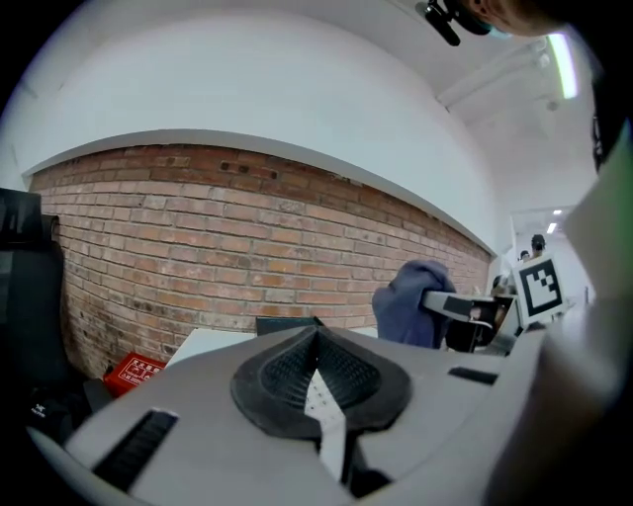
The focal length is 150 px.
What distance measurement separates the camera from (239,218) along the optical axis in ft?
1.660

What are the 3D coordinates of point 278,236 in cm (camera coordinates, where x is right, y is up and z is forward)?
(-14.3, 6.2, 55.3)

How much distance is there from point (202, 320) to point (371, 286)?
0.749m

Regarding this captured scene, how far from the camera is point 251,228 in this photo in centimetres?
52.1

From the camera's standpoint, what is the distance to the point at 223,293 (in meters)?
0.489

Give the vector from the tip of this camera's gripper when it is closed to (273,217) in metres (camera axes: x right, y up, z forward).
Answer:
(-0.169, 0.187, 0.435)

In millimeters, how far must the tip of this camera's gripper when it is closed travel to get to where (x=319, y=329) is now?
10

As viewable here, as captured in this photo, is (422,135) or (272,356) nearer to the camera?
(272,356)

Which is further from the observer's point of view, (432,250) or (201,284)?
(432,250)

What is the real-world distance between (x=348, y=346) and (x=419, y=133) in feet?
3.609

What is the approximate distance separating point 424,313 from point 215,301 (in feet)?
2.022

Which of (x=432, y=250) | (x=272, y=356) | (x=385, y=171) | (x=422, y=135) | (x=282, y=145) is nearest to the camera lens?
(x=272, y=356)

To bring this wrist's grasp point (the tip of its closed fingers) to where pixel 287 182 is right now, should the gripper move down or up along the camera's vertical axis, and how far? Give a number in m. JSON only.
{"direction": "up", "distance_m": 0.336}

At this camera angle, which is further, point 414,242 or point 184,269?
point 414,242

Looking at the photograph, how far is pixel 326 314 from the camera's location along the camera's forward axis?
62.0 centimetres

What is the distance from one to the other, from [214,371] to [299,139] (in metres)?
0.563

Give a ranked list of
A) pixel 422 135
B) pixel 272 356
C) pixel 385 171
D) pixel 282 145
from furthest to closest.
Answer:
pixel 422 135 > pixel 385 171 > pixel 282 145 > pixel 272 356

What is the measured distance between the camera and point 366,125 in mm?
496

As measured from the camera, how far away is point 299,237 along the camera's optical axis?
579 millimetres

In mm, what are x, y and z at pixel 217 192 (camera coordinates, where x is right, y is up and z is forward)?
(-368, 227, 474)

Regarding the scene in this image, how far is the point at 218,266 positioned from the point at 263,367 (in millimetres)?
544

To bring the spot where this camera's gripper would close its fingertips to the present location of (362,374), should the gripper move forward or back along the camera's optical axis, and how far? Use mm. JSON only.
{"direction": "back", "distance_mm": 48}

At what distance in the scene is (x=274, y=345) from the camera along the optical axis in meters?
0.076

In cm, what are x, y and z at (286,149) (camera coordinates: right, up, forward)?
(-10.3, 35.8, 45.0)

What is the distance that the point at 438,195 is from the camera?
0.679 metres

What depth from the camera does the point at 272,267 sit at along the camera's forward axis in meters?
0.547

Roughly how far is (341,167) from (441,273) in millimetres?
508
